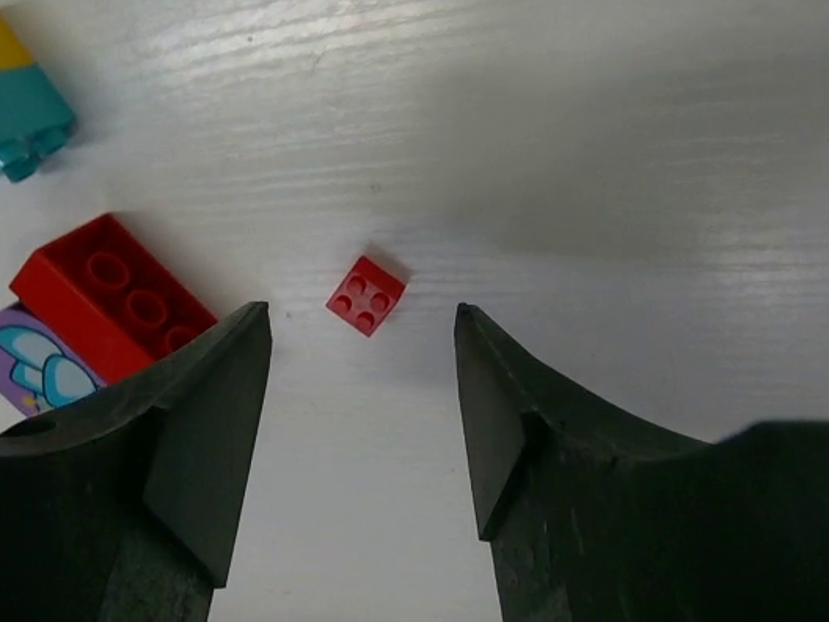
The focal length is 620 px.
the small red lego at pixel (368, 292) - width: 1.5 cm
